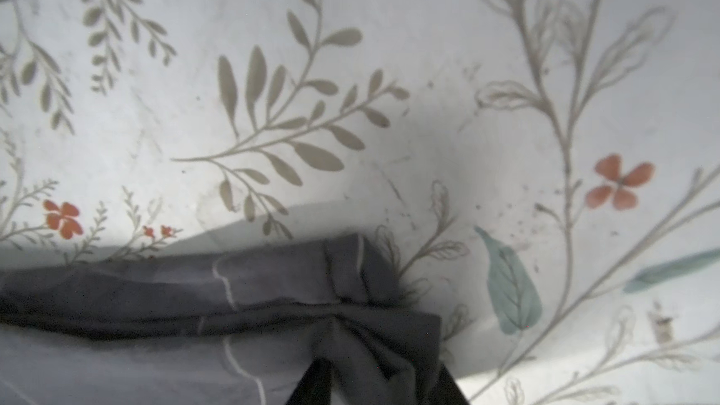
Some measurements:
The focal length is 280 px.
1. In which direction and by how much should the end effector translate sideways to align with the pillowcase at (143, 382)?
Left: 3.5 inches.
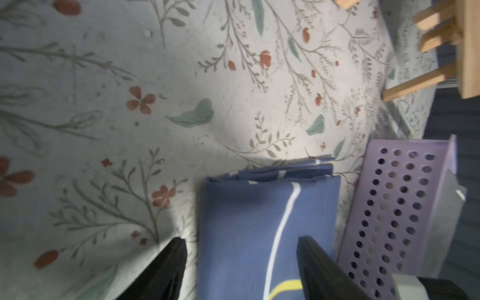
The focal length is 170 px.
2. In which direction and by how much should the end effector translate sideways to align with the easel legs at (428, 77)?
Right: 9.8 inches.
